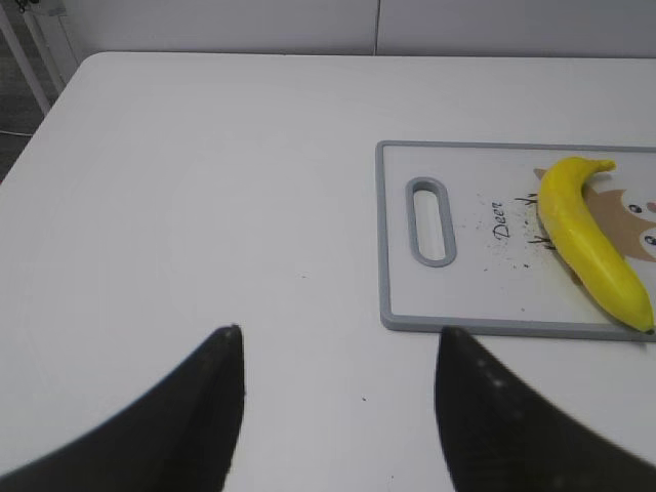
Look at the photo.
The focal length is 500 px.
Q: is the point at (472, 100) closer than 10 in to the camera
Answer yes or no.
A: no
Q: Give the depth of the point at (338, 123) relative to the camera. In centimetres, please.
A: ~57.6 cm
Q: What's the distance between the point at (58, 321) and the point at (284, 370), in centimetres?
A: ~18.6 cm
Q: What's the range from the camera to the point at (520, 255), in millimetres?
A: ~440 mm
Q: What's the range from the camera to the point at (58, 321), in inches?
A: ~15.8 in
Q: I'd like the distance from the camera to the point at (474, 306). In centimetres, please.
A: ~40.6 cm
